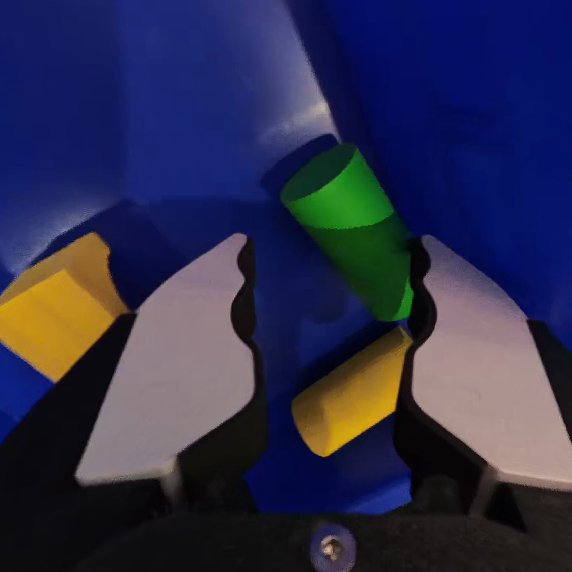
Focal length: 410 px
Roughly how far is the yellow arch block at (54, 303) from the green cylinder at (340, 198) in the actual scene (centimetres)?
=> ~9.1 cm
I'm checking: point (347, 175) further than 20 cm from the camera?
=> nope
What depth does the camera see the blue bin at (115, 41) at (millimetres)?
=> ~126 mm
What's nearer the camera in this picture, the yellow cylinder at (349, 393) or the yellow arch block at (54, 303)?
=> the yellow arch block
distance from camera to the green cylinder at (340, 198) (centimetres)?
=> ~11.5 cm
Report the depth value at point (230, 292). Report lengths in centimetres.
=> ~10.1 cm
